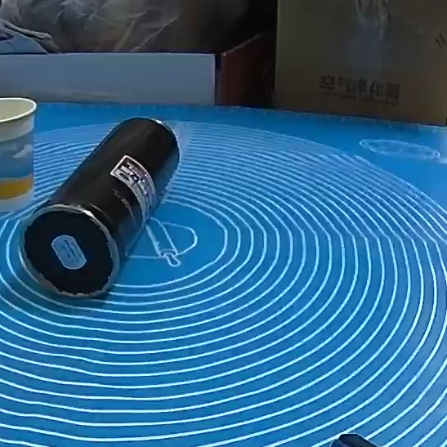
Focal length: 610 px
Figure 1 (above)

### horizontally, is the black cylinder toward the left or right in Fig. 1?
left

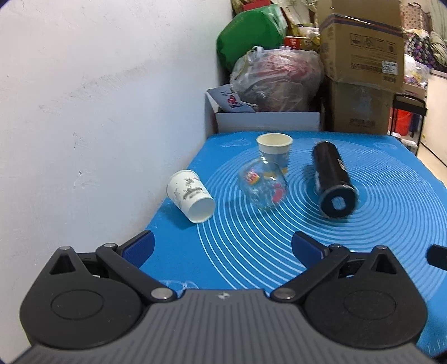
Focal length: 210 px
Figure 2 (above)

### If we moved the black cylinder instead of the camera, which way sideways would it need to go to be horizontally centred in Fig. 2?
left

